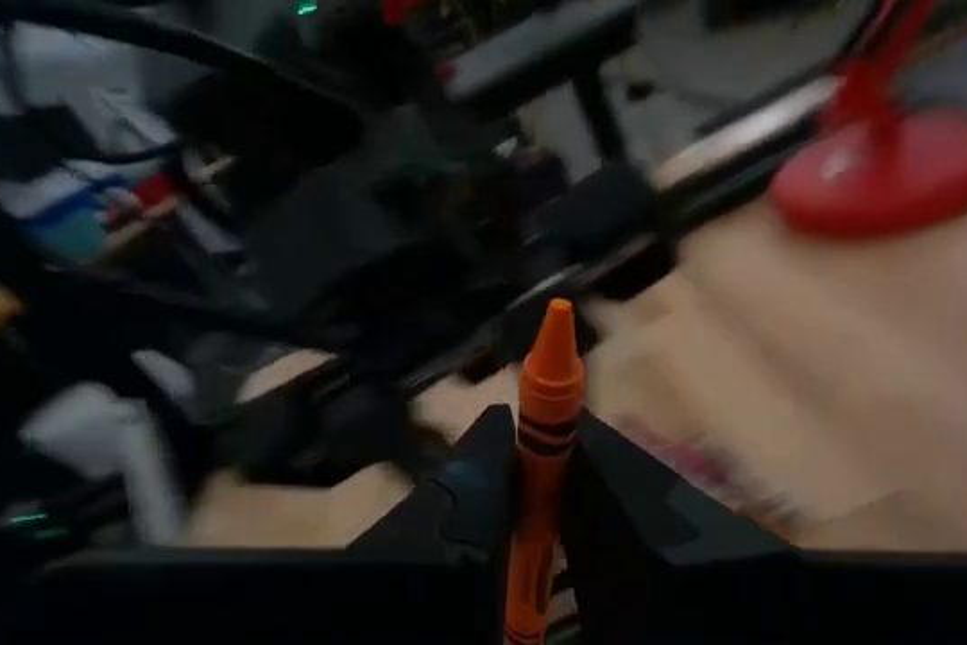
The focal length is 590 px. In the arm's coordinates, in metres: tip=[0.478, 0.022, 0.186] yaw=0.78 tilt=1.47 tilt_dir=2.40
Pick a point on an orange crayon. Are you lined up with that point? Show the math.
Orange crayon: at (541, 447)
Going straight down, the gripper lands: below the image
Offset right in the image ~ 0.004 m
Offset up in the image ~ -0.020 m, after correcting for the viewing angle (in raw pixels, the point is above the landing spot)
Image right, in the arm's axes = (cos(yaw), sin(yaw)) = (cos(0.78), sin(0.78)) = (0.711, 0.703)
Image up, in the arm's axes = (-sin(yaw), cos(yaw)) = (-0.703, 0.711)
Move = offset right * image right + offset up * image up = 0.004 * (0.711, 0.703) + (-0.020) * (-0.703, 0.711) = (0.017, -0.011) m
Target = tip + move = (0.478, 0.022) + (0.017, -0.011) = (0.495, 0.011) m
Distance to move = sqrt(0.017**2 + (-0.011)**2) = 0.02025 m
Lined up (within 0.02 m)? 0.02025 >= 0.02, so no
